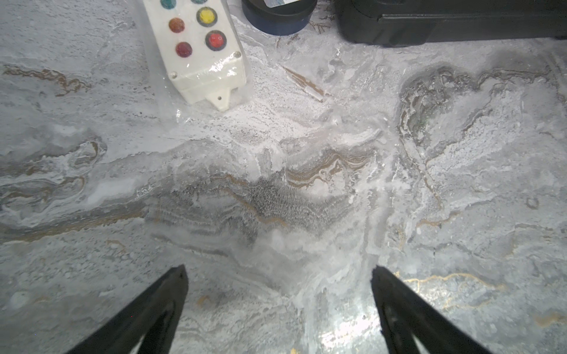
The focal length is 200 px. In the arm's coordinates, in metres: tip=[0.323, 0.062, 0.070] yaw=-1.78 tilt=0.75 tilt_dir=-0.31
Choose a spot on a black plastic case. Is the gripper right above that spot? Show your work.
Black plastic case: pixel (387, 22)
Where the gripper would land: (272, 260)
Gap right in the image ≈ 0.100 m
Gap up in the image ≈ 0.186 m
Image right, in the arm's axes = (cos(yaw), sin(yaw)) = (cos(-1.78), sin(-1.78)) = (-0.208, -0.978)
Image up, in the arm's axes = (-sin(yaw), cos(yaw)) = (0.978, -0.208)
Move = gap right × image right + gap up × image up = 0.100 × (-0.208, -0.978) + 0.186 × (0.978, -0.208) = (0.161, -0.136) m
New position = tip + move = (0.323, 0.062) + (0.161, -0.136) = (0.484, -0.074) m
Length of the move = √(0.161² + (-0.136)²) = 0.211 m
Lined up (within 0.02 m)? 0.211 ≥ 0.02, so no
